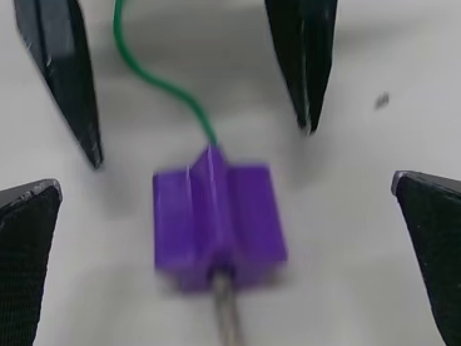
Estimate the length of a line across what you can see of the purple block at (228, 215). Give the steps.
True span ≈ 3.5 cm
Endpoints: (155, 221), (277, 212)
Apparent span = √((277 - 155)² + (221 - 212)²) = 122 px
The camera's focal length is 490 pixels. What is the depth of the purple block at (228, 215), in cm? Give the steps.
Distance = focal length × true span / apparent span = 490 × 3.5 / 122 = 14.1 cm
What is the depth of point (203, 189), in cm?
14.1
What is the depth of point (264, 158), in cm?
16.8
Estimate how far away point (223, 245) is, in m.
0.13
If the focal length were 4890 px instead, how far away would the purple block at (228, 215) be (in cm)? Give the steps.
Distance = focal length × true span / apparent span = 4890 × 3.5 / 122 = 140.3 cm
